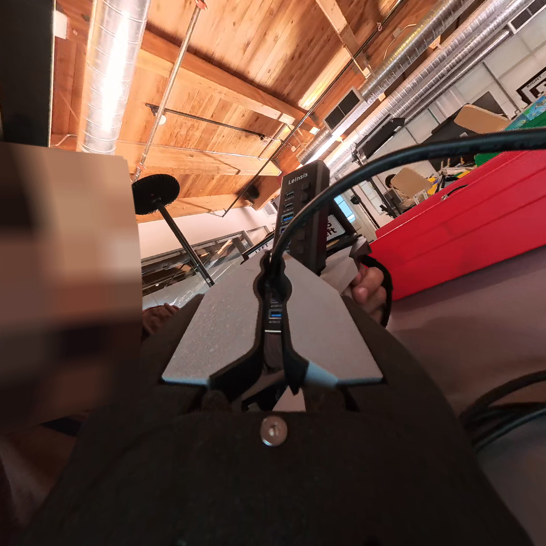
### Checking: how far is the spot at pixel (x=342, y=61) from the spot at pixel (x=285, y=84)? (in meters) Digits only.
1.07

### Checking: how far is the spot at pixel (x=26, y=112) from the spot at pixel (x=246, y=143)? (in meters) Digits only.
3.41

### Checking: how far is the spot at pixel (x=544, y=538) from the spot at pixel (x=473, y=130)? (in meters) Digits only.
1.83

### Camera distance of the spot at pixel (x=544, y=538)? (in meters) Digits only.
0.09

